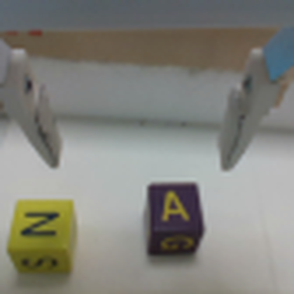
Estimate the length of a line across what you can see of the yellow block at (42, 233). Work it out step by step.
Real span ≈ 4.5 cm
Edges: (42, 201), (42, 271)
Apparent span = 271 - 201 = 70 px
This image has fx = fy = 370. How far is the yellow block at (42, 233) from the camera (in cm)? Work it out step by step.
Distance = focal length × real span / apparent span = 370 × 4.5 / 70 = 23.8 cm
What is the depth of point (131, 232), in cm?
27.0
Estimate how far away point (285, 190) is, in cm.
30.9
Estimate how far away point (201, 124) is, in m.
0.342
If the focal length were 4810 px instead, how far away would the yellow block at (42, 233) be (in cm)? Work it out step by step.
Distance = focal length × real span / apparent span = 4810 × 4.5 / 70 = 309.2 cm
